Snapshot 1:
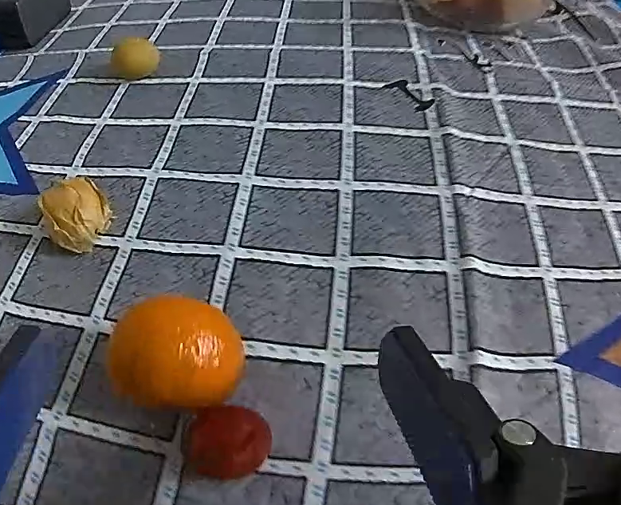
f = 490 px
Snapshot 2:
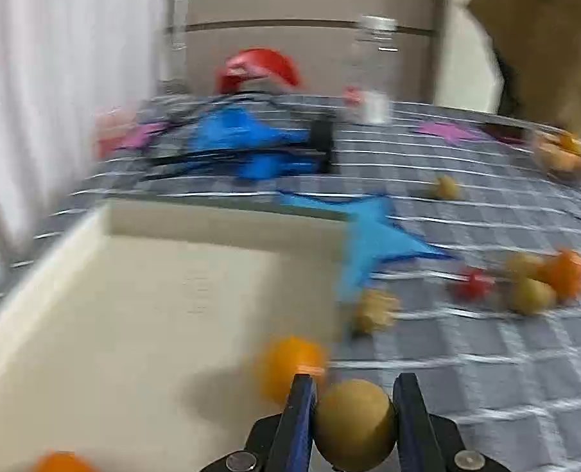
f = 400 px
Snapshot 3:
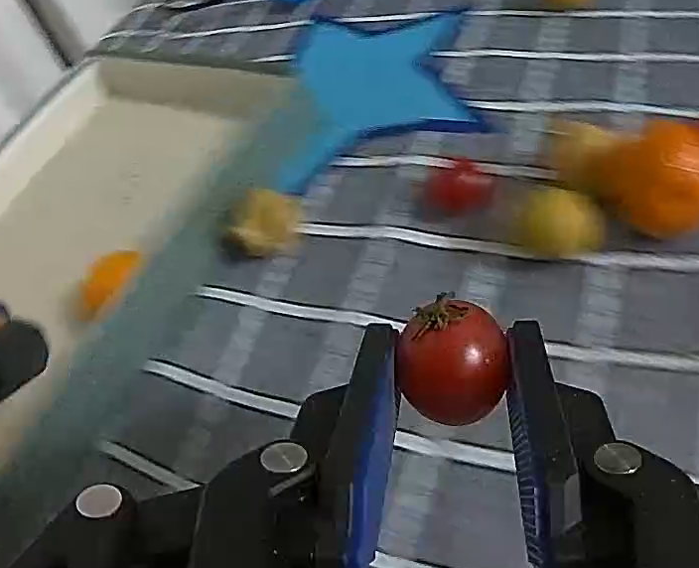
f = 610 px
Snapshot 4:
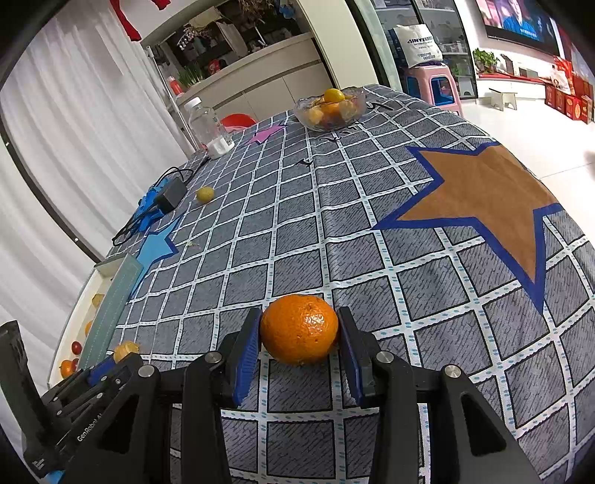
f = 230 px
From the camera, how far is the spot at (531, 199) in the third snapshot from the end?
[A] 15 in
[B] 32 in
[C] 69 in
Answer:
[A] 15 in
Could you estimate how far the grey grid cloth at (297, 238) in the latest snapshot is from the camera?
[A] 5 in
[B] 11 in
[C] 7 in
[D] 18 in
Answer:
[C] 7 in
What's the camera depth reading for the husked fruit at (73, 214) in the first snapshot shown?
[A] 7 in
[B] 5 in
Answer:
[A] 7 in
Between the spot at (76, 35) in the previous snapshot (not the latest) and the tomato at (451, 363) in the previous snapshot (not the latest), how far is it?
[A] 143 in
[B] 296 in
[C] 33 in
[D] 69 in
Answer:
[C] 33 in
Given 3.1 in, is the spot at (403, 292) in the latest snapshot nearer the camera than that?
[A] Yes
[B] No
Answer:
[B] No
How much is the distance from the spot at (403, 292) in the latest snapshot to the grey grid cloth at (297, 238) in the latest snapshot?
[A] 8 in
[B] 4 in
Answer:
[B] 4 in
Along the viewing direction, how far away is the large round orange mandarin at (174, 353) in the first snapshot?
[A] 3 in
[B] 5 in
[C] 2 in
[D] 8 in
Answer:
[B] 5 in
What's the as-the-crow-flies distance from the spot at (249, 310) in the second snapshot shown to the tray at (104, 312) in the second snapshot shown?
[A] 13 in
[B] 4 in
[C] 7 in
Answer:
[B] 4 in
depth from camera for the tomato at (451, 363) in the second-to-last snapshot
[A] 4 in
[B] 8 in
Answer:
[A] 4 in
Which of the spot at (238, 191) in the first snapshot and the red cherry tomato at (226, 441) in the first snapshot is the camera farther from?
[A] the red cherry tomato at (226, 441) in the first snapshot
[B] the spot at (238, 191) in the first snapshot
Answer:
[B] the spot at (238, 191) in the first snapshot
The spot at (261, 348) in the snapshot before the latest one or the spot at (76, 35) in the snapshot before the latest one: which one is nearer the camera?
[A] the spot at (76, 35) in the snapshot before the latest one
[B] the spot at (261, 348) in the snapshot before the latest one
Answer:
[B] the spot at (261, 348) in the snapshot before the latest one
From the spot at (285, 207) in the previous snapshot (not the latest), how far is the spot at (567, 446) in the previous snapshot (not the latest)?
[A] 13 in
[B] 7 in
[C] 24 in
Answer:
[B] 7 in
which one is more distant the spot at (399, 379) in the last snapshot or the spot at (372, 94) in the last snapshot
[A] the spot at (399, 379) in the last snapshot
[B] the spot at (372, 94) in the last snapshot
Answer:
[B] the spot at (372, 94) in the last snapshot
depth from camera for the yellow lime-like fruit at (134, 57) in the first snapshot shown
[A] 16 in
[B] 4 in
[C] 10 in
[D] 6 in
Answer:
[C] 10 in
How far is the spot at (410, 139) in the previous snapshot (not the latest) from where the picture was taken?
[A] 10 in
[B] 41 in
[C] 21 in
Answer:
[A] 10 in
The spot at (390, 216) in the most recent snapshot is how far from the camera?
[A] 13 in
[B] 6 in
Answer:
[B] 6 in
